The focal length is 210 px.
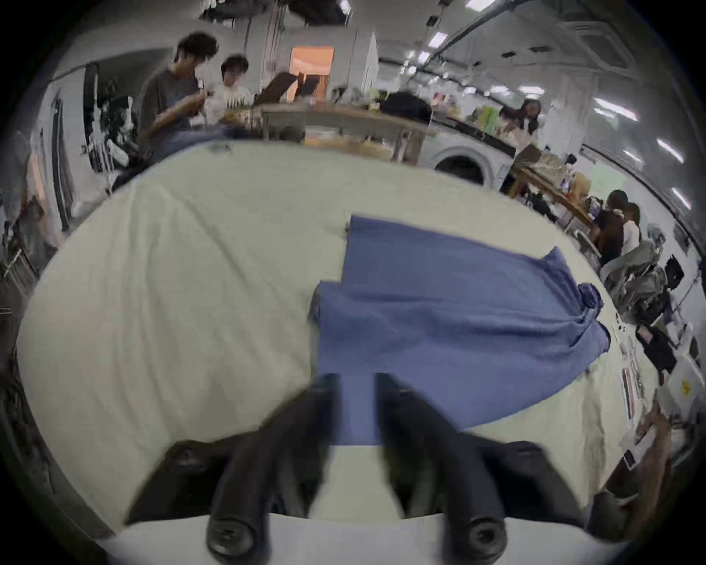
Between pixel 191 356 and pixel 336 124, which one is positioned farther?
pixel 336 124

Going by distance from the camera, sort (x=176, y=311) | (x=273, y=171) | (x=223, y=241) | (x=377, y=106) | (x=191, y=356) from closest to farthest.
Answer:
1. (x=191, y=356)
2. (x=176, y=311)
3. (x=223, y=241)
4. (x=273, y=171)
5. (x=377, y=106)

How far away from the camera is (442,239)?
0.339 m

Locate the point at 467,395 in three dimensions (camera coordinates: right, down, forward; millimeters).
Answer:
(113, 111, 167)

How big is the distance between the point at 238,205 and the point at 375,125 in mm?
879

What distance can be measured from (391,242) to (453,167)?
1087 millimetres

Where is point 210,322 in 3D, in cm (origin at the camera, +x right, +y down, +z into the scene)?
(-13.9, 3.8, 17.1)

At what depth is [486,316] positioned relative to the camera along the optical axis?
22.6 centimetres

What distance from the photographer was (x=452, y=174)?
105.9 cm

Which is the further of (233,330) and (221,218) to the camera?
(221,218)

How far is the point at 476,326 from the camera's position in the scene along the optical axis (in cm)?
21.7

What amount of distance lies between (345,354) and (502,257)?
0.369m

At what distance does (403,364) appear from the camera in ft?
0.596

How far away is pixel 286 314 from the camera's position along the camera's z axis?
7.68 inches

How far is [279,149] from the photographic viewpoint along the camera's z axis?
585mm

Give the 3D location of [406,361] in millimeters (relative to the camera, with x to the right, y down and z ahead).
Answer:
(50, 73, 185)

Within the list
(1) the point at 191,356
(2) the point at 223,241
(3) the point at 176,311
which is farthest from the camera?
(2) the point at 223,241

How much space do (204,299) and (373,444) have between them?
0.211 metres

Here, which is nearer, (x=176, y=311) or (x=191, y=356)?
(x=191, y=356)

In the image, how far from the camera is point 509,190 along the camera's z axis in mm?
1062

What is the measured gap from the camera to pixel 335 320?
0.194 meters

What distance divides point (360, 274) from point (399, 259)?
6.7 cm

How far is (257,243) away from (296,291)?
9.7cm
